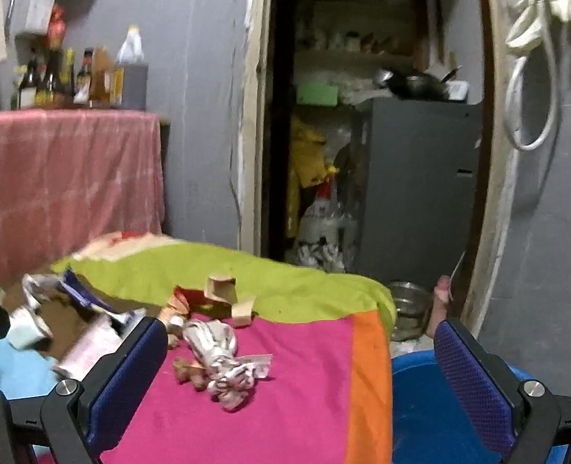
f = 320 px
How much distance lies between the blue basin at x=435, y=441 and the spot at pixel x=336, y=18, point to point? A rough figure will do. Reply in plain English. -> The segment joining the blue basin at x=435, y=441 and the spot at pixel x=336, y=18 has a length of 2.18 meters.
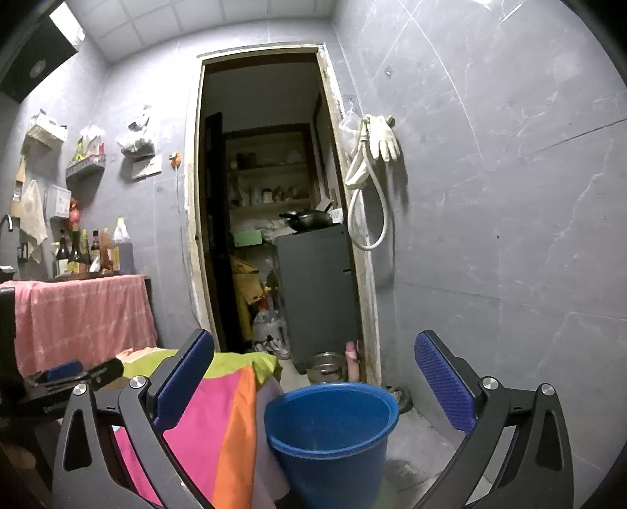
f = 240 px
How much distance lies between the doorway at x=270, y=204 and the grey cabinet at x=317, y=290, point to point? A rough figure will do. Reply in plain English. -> The segment joining the doorway at x=270, y=204 and the grey cabinet at x=317, y=290 has a length of 1.16 meters.
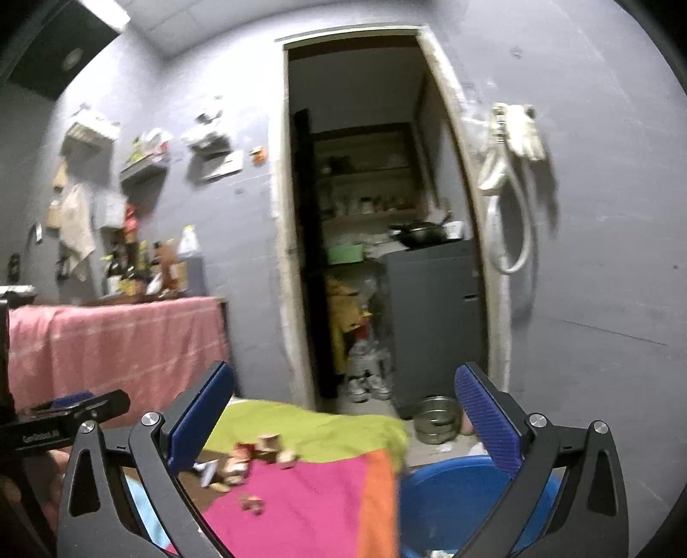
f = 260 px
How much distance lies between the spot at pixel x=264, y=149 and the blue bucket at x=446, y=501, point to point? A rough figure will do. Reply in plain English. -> The segment joining the spot at pixel x=264, y=149 and the blue bucket at x=446, y=501 has a length of 1.13 meters.
